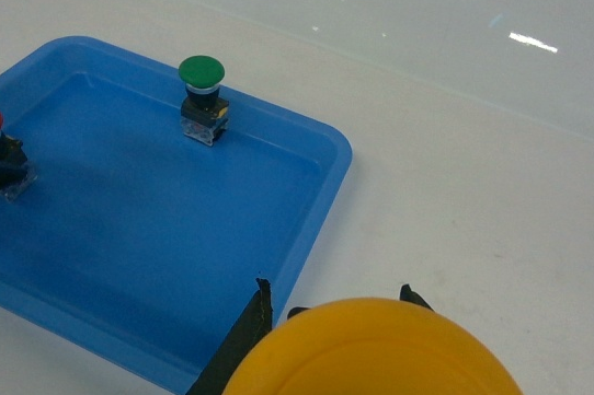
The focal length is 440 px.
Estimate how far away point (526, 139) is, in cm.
48.7
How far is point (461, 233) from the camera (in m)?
0.393
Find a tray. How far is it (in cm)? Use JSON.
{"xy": [138, 242], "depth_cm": 34.5}
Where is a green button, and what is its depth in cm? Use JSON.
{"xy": [200, 70], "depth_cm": 36.3}
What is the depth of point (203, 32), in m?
0.535
